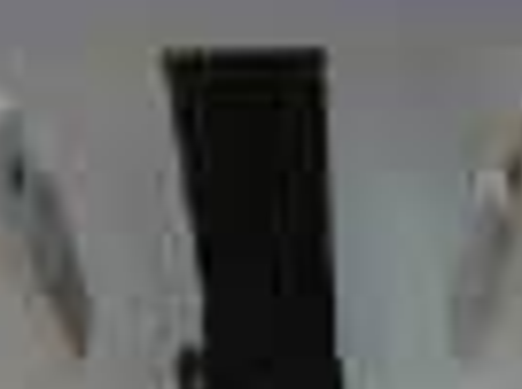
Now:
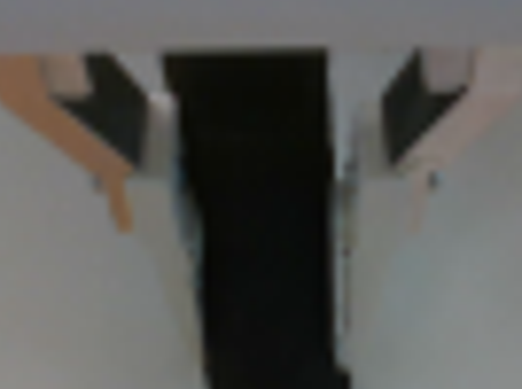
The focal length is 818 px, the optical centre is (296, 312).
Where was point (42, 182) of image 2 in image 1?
out of view
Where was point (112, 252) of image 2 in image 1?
out of view
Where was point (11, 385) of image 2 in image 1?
out of view
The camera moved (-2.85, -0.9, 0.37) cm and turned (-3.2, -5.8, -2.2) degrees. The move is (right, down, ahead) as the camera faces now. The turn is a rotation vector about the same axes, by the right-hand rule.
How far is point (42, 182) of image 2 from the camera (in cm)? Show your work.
Same point in image 1: out of view, so can't triangulate
Depth ≈ 22.5 cm
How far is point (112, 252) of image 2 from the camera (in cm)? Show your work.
Same point in image 1: out of view, so can't triangulate
Depth ≈ 23.6 cm
